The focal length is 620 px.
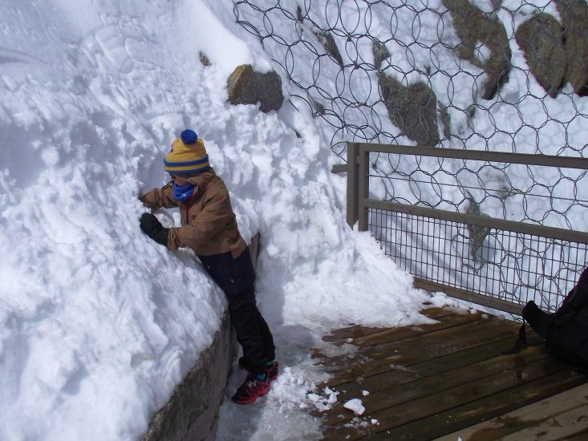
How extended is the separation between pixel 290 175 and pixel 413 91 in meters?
2.34

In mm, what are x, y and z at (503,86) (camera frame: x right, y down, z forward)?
(2250, -1449, 6896)

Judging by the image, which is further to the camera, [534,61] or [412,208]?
[534,61]

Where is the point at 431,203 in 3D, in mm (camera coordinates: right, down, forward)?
(1198, -150, 5527)

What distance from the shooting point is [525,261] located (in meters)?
5.38

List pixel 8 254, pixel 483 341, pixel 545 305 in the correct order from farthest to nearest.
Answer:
pixel 545 305, pixel 483 341, pixel 8 254

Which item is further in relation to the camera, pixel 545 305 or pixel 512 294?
pixel 545 305

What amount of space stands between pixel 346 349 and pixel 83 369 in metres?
1.85

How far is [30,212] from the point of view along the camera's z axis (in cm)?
215

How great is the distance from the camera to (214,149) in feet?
12.2

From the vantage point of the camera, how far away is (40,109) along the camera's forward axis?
2.50 metres

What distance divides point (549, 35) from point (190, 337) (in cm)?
614

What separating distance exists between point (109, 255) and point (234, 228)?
0.75 m

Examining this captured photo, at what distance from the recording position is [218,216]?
262 centimetres

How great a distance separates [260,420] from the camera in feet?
8.80

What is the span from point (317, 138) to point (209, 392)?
2654 millimetres

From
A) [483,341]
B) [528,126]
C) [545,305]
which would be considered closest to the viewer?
[483,341]

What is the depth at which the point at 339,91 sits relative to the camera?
5.55 m

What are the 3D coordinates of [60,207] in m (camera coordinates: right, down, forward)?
(-0.87, -0.05, 2.26)

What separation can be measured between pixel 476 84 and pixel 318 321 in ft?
13.4

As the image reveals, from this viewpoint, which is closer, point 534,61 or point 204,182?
point 204,182

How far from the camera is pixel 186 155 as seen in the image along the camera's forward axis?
8.63 ft

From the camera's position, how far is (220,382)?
262cm
